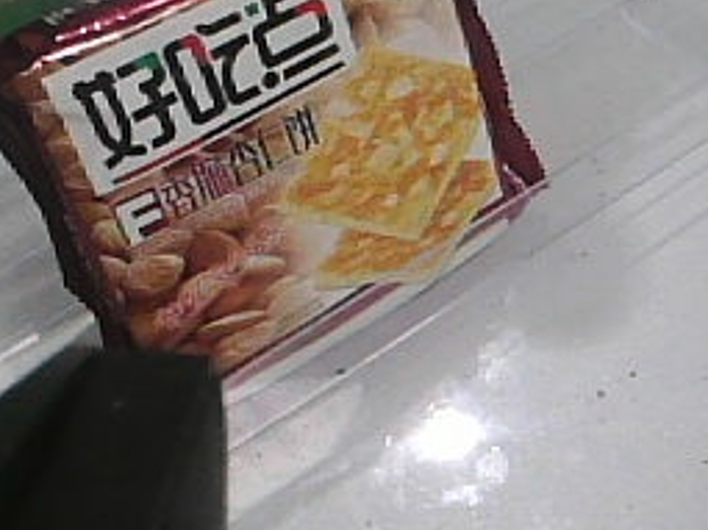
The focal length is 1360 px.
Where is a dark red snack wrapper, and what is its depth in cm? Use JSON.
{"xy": [259, 140], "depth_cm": 35.7}
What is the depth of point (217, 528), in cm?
11.6
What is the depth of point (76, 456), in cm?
9.9
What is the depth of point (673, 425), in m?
0.395
